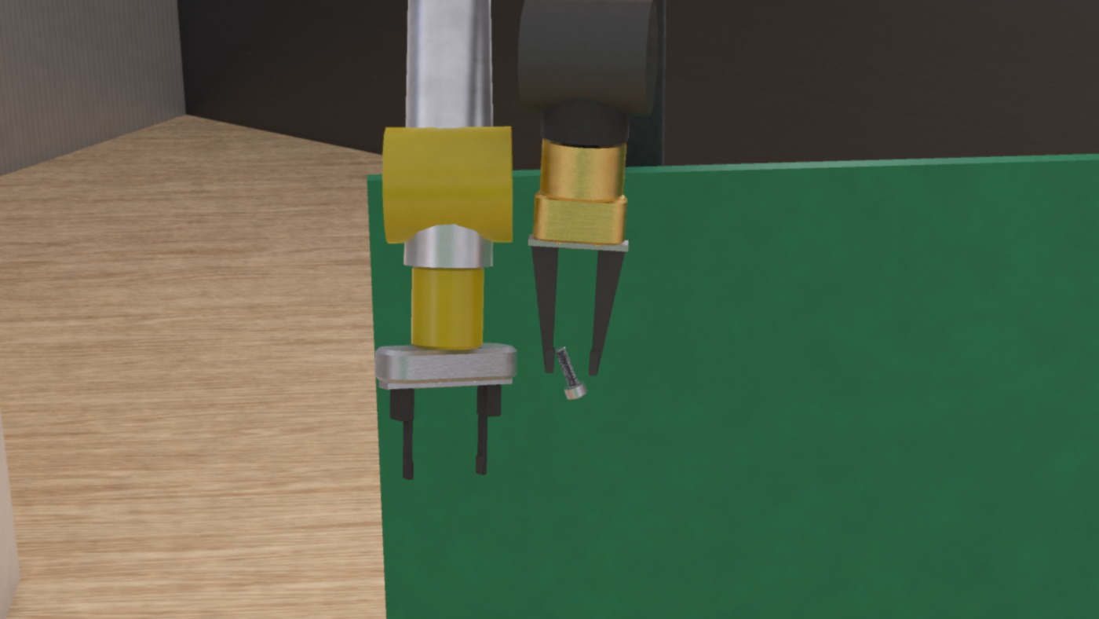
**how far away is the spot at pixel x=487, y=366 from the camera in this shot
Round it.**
176cm.

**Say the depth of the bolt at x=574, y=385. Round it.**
177cm.

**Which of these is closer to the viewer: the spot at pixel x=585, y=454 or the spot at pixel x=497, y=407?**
The spot at pixel x=497, y=407.

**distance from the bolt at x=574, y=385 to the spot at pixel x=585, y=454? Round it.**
37cm.

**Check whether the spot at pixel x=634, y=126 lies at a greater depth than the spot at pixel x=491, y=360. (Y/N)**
Y.

